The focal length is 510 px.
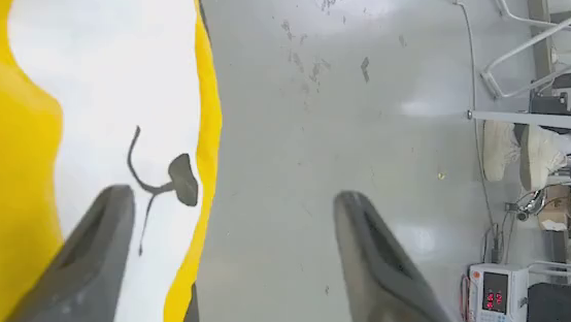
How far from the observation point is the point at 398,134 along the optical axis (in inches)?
54.78

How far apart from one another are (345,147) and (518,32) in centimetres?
181.3

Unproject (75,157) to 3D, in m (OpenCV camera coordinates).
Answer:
(-0.052, -0.001, 0.121)

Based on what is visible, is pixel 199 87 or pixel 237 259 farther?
pixel 237 259

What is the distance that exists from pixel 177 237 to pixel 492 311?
2.038m

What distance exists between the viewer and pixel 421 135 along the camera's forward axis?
1.526 metres

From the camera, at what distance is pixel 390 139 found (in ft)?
4.407

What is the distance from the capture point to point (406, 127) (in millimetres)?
1429

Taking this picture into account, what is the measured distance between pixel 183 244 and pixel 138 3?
7.9cm

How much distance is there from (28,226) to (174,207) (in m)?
0.066

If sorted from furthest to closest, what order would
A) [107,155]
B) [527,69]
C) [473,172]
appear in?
[527,69]
[473,172]
[107,155]

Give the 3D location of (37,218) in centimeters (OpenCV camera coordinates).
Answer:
(-5.2, 1.2, 10.1)

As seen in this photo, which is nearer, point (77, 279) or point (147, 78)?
point (77, 279)

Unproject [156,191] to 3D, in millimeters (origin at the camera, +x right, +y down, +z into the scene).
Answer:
(-39, 10, 153)

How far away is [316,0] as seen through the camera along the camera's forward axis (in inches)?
40.25

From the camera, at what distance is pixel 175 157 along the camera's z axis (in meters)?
0.162

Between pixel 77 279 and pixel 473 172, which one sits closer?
pixel 77 279

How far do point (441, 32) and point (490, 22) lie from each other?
61.6cm

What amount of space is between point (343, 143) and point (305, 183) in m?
0.179

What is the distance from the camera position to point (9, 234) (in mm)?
94

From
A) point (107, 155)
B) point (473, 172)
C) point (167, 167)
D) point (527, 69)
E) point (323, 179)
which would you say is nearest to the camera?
point (107, 155)

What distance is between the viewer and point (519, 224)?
104.13 inches

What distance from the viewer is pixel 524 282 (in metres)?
2.105
